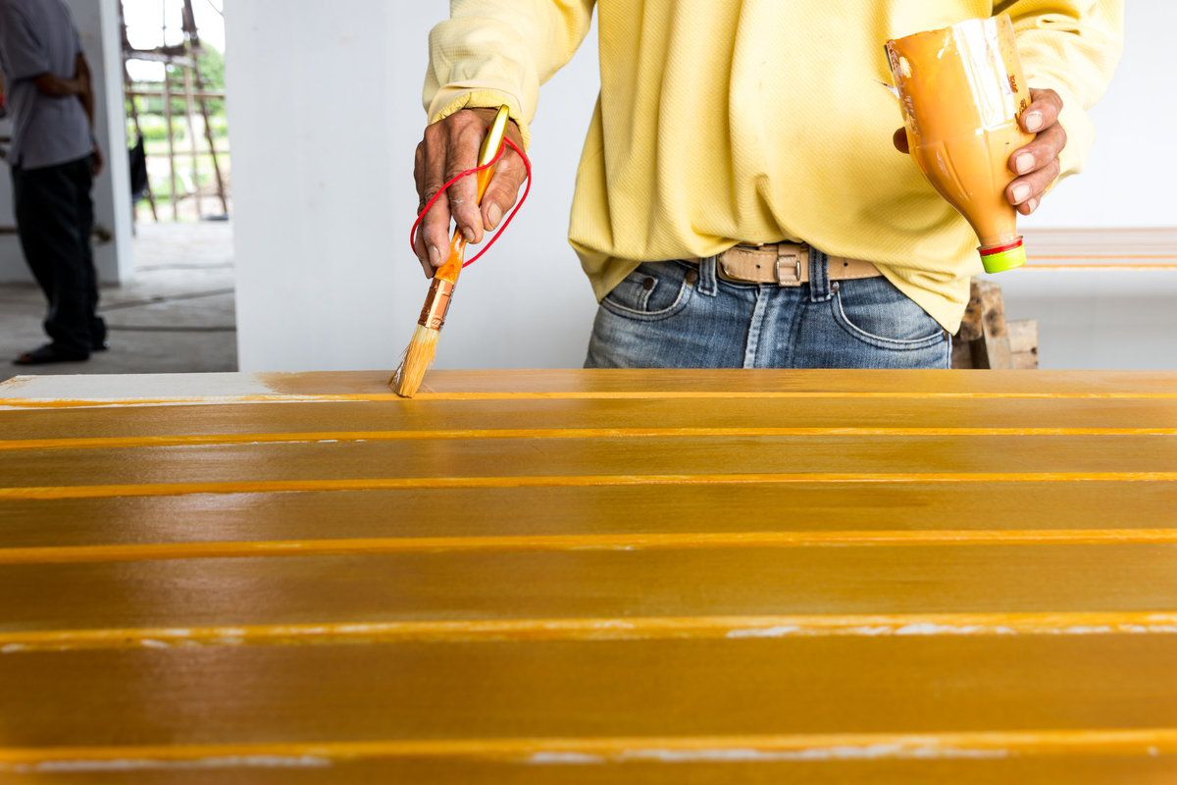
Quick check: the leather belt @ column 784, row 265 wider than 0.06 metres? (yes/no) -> No.
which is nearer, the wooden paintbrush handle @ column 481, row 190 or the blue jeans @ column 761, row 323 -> The wooden paintbrush handle.
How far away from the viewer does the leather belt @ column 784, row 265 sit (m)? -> Roughly 1.5 metres.
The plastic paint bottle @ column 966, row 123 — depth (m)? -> Roughly 1.2 metres.
